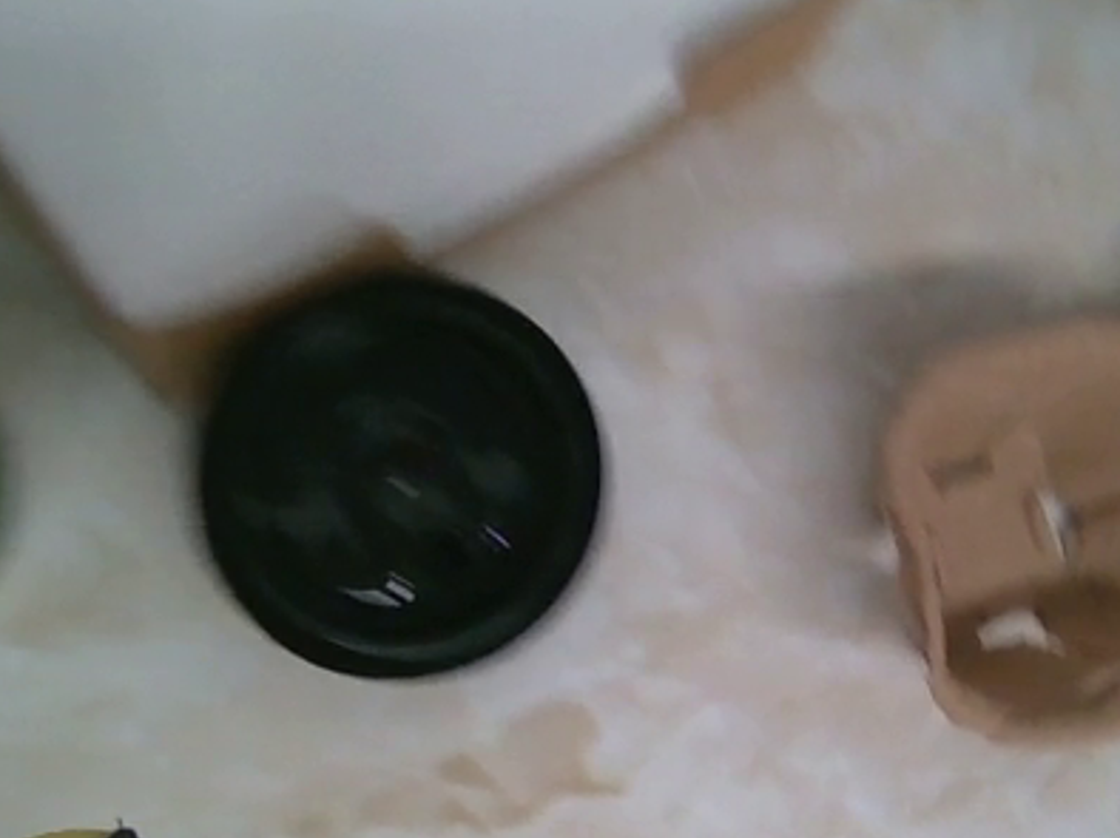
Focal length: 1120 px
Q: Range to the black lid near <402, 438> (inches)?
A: It's about 10.2 in away.
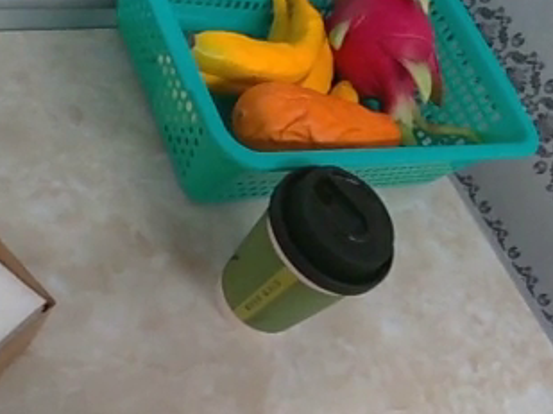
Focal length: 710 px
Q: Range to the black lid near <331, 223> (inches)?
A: It's about 16.7 in away.
